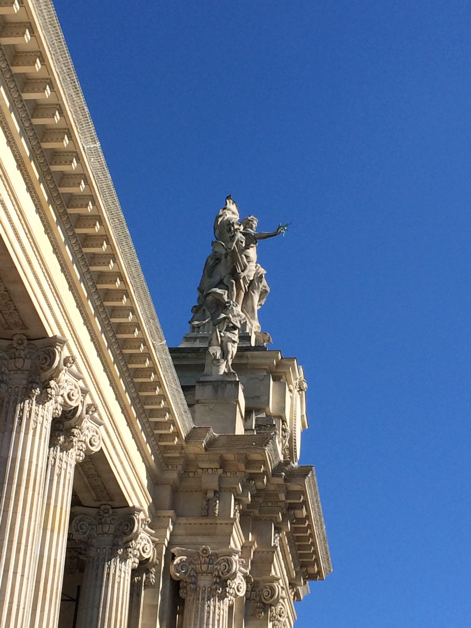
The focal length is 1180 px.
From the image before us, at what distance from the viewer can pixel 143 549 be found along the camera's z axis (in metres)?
27.8

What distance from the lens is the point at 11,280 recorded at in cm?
2109

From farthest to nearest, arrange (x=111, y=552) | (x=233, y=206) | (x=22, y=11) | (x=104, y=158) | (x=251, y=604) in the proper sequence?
(x=233, y=206) → (x=251, y=604) → (x=111, y=552) → (x=104, y=158) → (x=22, y=11)

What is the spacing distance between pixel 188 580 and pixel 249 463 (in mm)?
3227

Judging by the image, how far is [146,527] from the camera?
28031 millimetres

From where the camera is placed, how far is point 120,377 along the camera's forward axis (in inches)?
1043

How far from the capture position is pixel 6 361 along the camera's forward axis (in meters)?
22.2

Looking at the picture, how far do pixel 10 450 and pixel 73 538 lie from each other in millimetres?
6715

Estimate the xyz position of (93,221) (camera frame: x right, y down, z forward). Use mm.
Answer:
(-2744, -1794, 22859)

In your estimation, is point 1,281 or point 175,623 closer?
point 1,281

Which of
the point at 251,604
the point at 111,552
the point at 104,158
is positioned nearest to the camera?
the point at 104,158

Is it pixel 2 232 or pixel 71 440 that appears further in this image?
pixel 71 440

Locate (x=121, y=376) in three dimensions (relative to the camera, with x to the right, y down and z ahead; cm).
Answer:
(-257, 141, 2658)

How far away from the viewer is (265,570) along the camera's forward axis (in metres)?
32.5

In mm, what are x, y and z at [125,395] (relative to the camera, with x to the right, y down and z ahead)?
(-2499, 1851, 26875)

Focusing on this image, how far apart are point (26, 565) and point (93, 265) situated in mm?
6331

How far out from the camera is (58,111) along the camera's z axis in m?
20.5

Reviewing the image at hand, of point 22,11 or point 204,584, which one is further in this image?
point 204,584

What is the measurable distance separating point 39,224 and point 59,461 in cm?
483

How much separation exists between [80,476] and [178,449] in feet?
10.6

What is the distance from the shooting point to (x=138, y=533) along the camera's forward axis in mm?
27438

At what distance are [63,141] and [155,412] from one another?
8920 millimetres

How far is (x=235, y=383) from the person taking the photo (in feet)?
104
